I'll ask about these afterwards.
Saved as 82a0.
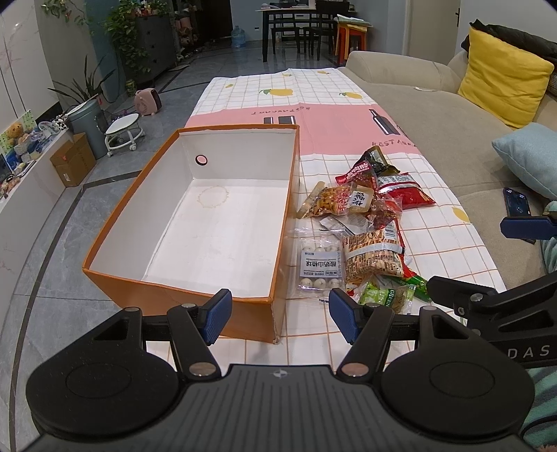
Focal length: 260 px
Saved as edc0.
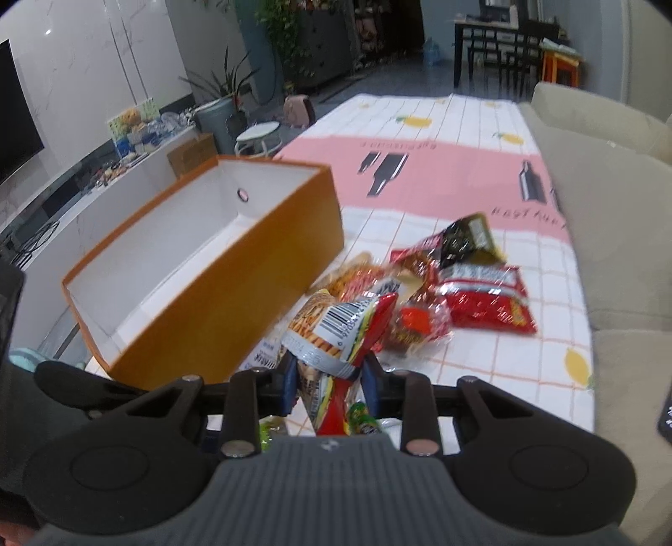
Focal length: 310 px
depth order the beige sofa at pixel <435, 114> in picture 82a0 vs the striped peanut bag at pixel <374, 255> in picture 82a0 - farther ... beige sofa
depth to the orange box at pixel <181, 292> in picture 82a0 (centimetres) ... 20.1
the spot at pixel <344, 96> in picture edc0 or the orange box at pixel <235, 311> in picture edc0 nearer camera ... orange box at pixel <235, 311> in picture edc0
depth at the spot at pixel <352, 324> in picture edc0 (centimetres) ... 12.9
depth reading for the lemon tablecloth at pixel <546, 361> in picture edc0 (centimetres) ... 24.4
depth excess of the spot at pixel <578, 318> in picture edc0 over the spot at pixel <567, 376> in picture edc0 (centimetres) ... 3.6
